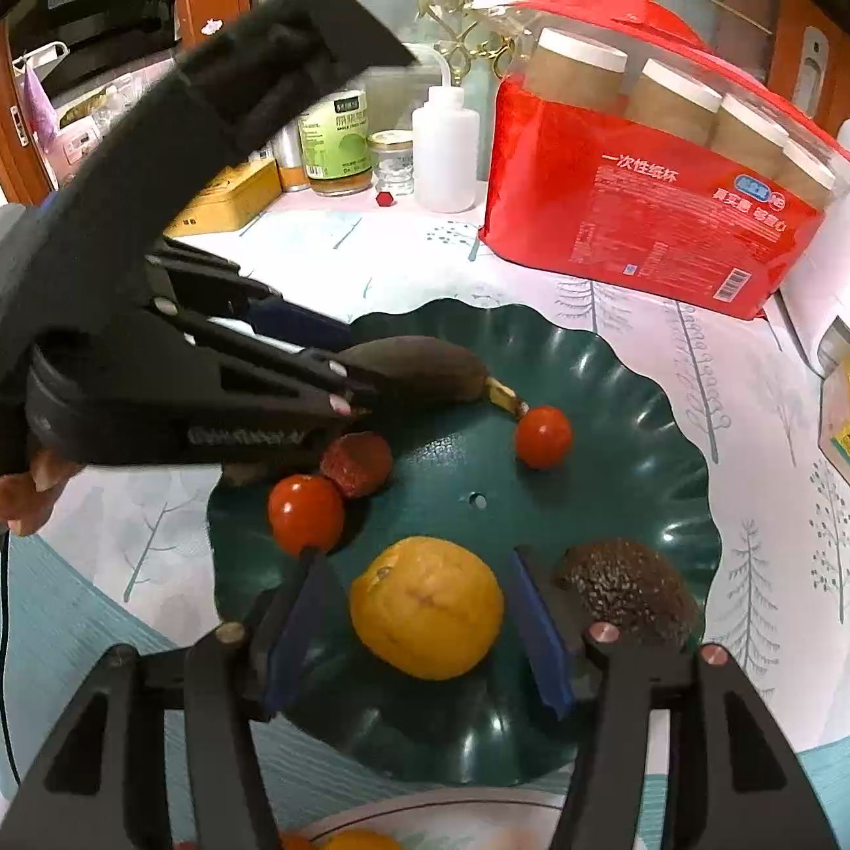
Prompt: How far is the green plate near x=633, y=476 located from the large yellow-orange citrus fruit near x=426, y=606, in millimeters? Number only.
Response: 134

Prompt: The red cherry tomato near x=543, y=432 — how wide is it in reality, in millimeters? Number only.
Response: 27

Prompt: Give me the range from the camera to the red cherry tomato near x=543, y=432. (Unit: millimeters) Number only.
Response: 176

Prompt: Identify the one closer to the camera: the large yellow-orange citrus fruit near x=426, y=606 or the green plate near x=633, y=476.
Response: large yellow-orange citrus fruit

